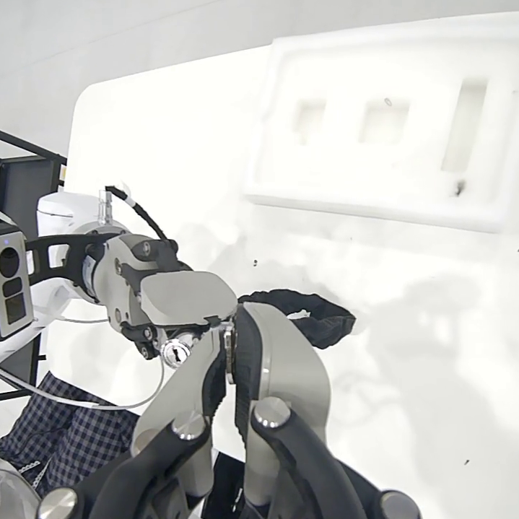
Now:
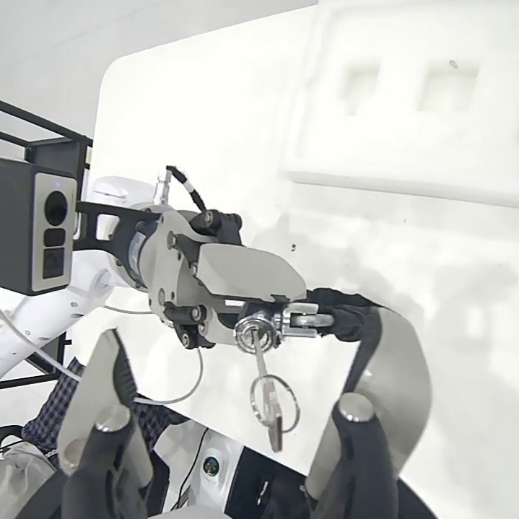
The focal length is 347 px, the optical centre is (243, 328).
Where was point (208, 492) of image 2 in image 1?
hidden
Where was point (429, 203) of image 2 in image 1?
[371, 223]
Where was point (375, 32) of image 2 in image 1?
[321, 71]
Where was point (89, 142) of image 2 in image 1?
[62, 160]
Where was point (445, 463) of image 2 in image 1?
[394, 456]
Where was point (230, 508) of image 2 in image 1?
[207, 514]
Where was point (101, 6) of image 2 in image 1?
[75, 27]
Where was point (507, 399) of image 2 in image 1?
[444, 396]
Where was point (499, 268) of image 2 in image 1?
[432, 279]
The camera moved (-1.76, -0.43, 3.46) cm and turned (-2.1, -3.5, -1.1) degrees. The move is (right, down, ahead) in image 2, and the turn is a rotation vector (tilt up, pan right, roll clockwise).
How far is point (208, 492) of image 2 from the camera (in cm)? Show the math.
Match in image 1: hidden, so can't triangulate
Depth by eye ~ 86.2 cm
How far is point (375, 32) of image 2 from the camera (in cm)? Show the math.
Match in image 1: (321, 71)
Lens distortion: too large to triangulate
Depth by eye ~ 35.4 cm
